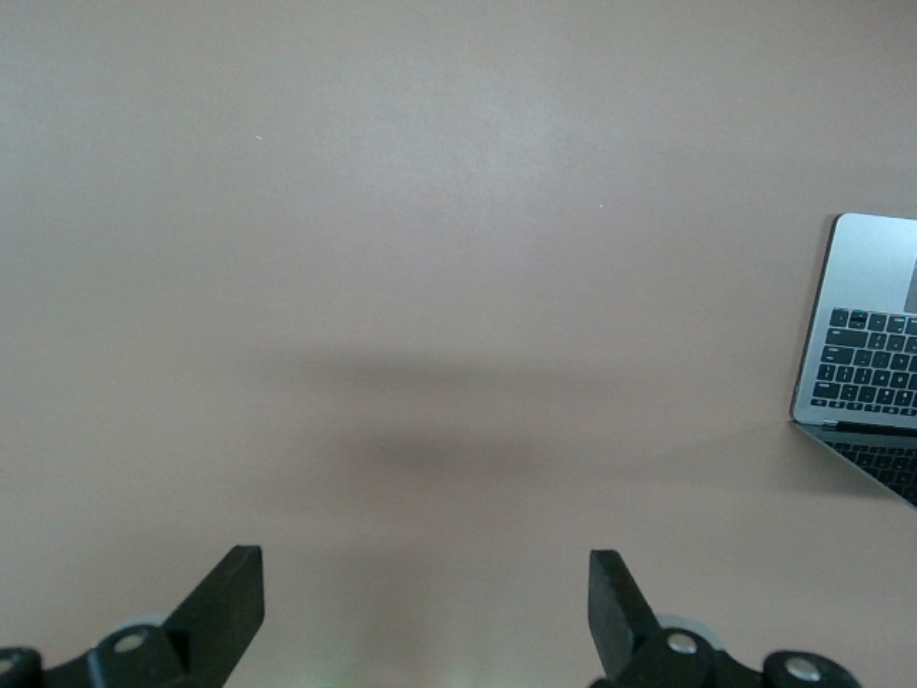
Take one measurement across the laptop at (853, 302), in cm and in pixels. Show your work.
Physical size: about 23.6 cm
Opposite edges: (853, 214), (853, 463)
Size in the image = 463 - 214 = 249 px
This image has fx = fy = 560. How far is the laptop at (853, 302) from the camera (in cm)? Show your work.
Distance = focal length * physical size / size in the image = 560 * 23.6 / 249 = 53.1 cm
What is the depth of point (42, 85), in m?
0.507
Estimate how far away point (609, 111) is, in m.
0.512
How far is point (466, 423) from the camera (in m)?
0.570
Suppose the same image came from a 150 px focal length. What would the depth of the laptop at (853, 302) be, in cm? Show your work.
Distance = focal length * physical size / size in the image = 150 * 23.6 / 249 = 14.2 cm
